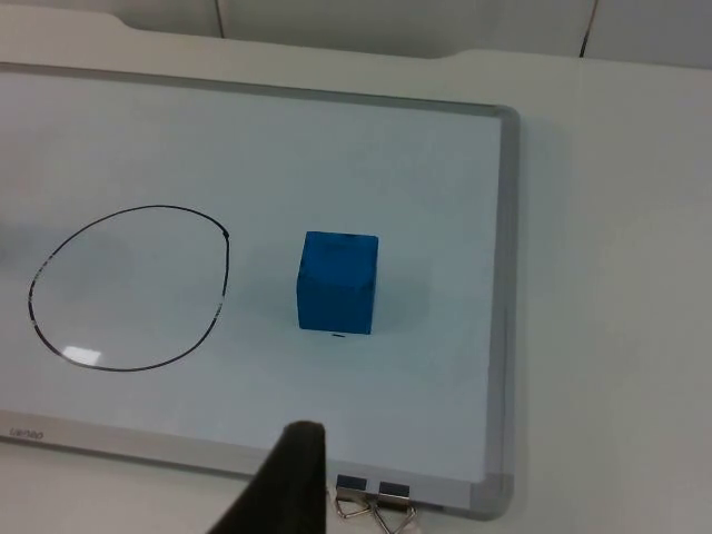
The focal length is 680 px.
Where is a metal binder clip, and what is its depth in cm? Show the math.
Location: (349, 486)
Endpoints: (336, 497), (366, 497)
Apparent span = 366 - 336 = 30 px
Real span ≈ 1.7 cm
Distance from the camera = focal length · real span / apparent span = 680 · 1.7 / 30 = 38.5 cm
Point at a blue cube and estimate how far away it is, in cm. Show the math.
Location: (337, 267)
Endpoints: (333, 330), (340, 234)
Apparent span = √((340 - 333)² + (330 - 234)²) = 96 px
Real span ≈ 6.6 cm
Distance from the camera = focal length · real span / apparent span = 680 · 6.6 / 96 = 46.8 cm
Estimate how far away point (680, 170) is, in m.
0.58
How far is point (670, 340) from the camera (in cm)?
46.7
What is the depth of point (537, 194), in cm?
56.4
